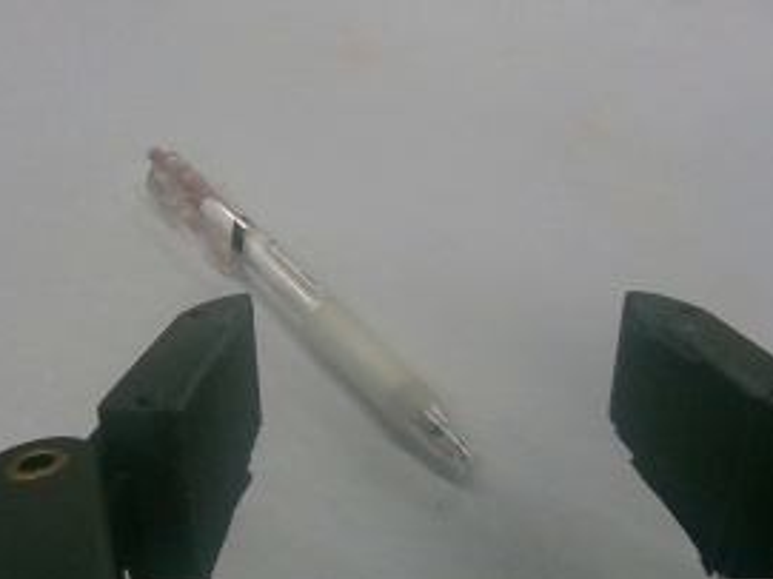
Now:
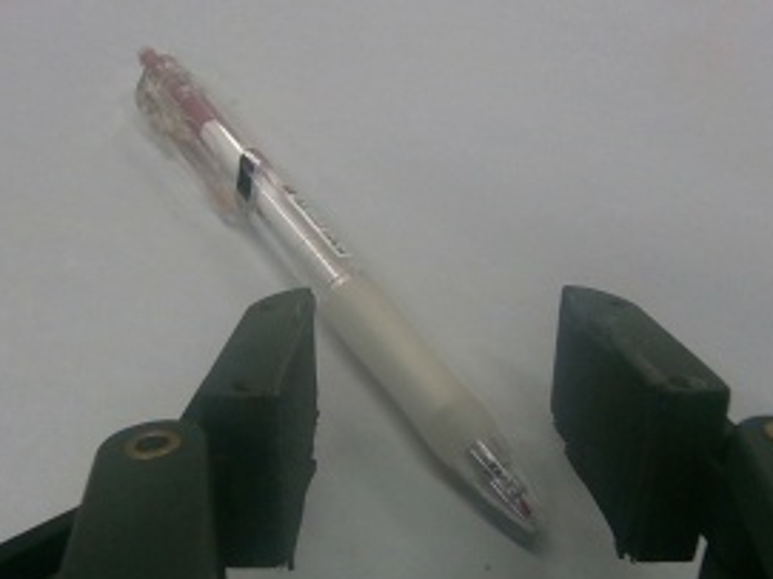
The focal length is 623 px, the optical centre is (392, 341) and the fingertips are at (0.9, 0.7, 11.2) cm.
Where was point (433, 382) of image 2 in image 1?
[387, 371]
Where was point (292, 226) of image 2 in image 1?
[276, 270]
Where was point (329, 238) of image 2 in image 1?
[305, 275]
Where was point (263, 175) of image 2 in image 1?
[252, 234]
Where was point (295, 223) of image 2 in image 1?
[278, 268]
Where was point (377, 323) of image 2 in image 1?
[346, 334]
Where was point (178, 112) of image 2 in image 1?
[181, 193]
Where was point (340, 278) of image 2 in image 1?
[314, 303]
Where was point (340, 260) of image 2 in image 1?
[314, 290]
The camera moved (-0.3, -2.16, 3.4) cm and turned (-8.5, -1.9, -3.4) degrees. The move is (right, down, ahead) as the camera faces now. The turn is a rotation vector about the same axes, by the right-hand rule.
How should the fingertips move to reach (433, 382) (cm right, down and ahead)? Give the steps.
Match in image 1: (387, 371)
Lens distortion: small
Without the rotation = (387, 371) rotated by (8.5, 1.9, 3.4) degrees = (409, 279)
Parallax in y = 279 − 382 = -103 px
Pixels from centre = 279 − 341 = -62 px
Depth = (focal length × move down − pixels from centre × move ahead) ÷ parallax = (623 × (-2.16) − (-62) × 3.4) ÷ (-103) = (-1345.68 − (-210.8)) ÷ (-103) = -1134.88 ÷ (-103) = 11.0 cm
Right of the camera = (x − centre x) × depth ÷ focal length = (433 − 392) × 11.0 ÷ 623 = 0.7 cm
Down from the camera = (y − centre y) × depth ÷ focal length = (382 − 341) × 11.0 ÷ 623 = 0.7 cm
From the fingertips = (right, down, depth) − fingertips = (0.7, 0.7, 11.0) − (0.9, 0.7, 11.2) = (-0.2, 0.0, -0.2) cm
Between the fingers? yes
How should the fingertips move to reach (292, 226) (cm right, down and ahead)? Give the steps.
Match in image 1: (276, 270)
Lens distortion: small
Without the rotation = (276, 270) rotated by (8.5, 1.9, 3.4) degrees = (301, 168)
Parallax in y = 168 − 226 = -58 px
Pixels from centre = 168 − 341 = -173 px
Depth = (focal length × move down − pixels from centre × move ahead) ÷ parallax = (623 × (-2.16) − (-173) × 3.4) ÷ (-58) = (-1345.68 − (-588.2)) ÷ (-58) = -757.48 ÷ (-58) = 13.1 cm
Right of the camera = (x − centre x) × depth ÷ focal length = (292 − 392) × 13.1 ÷ 623 = -2.1 cm
Down from the camera = (y − centre y) × depth ÷ focal length = (226 − 341) × 13.1 ÷ 623 = -2.4 cm
From the fingertips = (right, down, depth) − fingertips = (-2.1, -2.4, 13.1) − (0.9, 0.7, 11.2) = (-3.0, -3.1, 1.9) cm
Between the fingers? no
